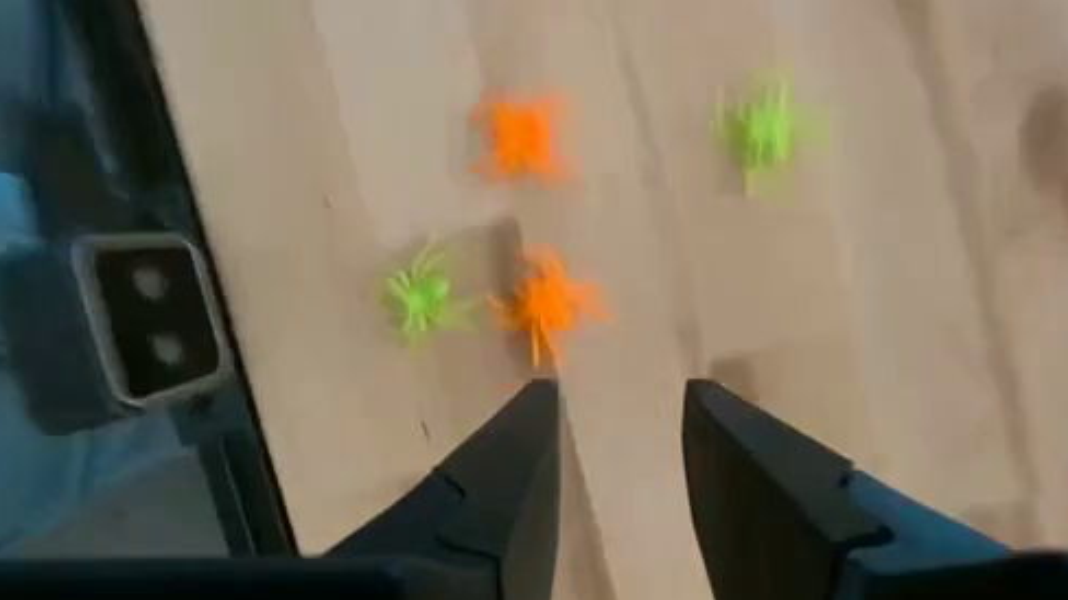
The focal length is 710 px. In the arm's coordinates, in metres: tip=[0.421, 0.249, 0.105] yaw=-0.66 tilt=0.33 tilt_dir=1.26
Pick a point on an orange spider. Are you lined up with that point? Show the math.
Orange spider: at (548, 303)
Spot straight below the gripper: (639, 331)
Error right in the image ≈ -0.027 m
Error up in the image ≈ 0.009 m
Image right, in the arm's axes = (cos(yaw), sin(yaw)) = (cos(-0.66), sin(-0.66)) = (0.790, -0.613)
Image up, in the arm's axes = (-sin(yaw), cos(yaw)) = (0.613, 0.790)
Move = error right × image right + error up × image up = -0.027 × (0.790, -0.613) + 0.009 × (0.613, 0.790) = (-0.016, 0.024) m
Goal = tip + move = (0.421, 0.249) + (-0.016, 0.024) = (0.405, 0.273) m
Length of the move = √((-0.016)² + 0.024²) = 0.029 m
Lined up (within 0.02 m)? 0.029 ≥ 0.02, so no
